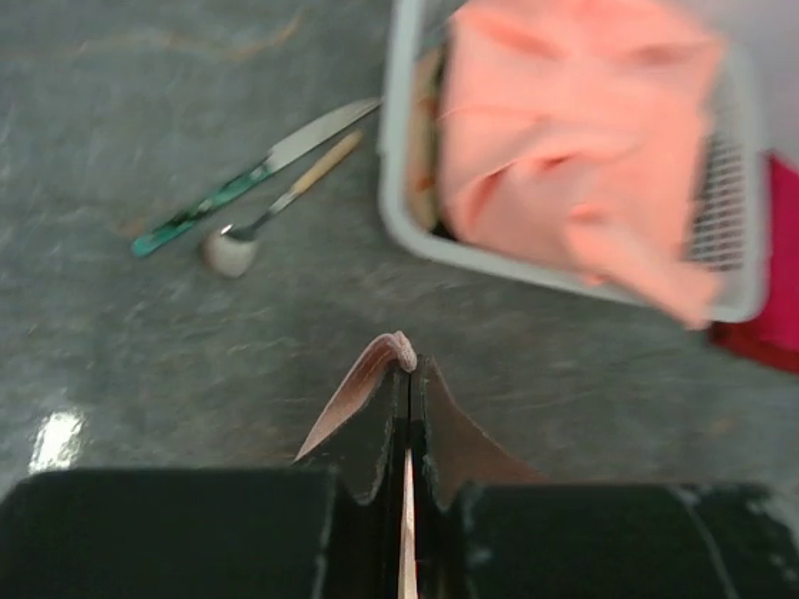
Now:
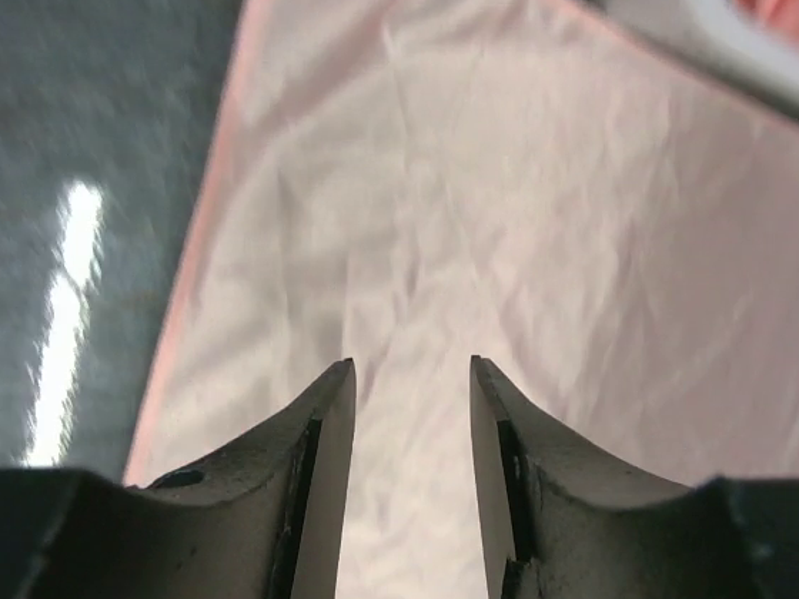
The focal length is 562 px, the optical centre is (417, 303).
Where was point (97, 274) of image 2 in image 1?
[78, 432]
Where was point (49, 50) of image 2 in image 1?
[59, 302]
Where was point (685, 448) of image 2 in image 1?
hidden
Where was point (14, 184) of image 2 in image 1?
[31, 380]
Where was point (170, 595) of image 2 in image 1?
on the gripper
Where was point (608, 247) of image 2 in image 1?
hidden
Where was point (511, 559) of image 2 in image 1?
on the gripper
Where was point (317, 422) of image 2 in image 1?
on the gripper
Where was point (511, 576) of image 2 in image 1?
on the gripper
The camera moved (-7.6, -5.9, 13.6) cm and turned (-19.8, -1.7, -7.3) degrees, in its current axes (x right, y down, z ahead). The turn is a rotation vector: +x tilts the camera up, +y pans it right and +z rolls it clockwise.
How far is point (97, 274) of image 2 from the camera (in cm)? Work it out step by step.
Same point in image 1: (78, 432)
Lens distortion: small
Corrected for the turn = (78, 432) rotated by (19.8, 1.7, 7.3) degrees = (101, 193)
Parallax in y = 193 − 274 = -81 px
Pixels from centre = 193 − 303 = -110 px
Depth = (focal length × move down − pixels from centre × move ahead) ÷ parallax = (562 × (-5.9) − (-110) × 13.6) ÷ (-81) = (-3315.8 − (-1496)) ÷ (-81) = -1819.8 ÷ (-81) = 22.5 cm
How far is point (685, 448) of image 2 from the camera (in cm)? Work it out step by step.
Same point in image 1: hidden, so can't triangulate
Estimated depth ≈ 37.5 cm
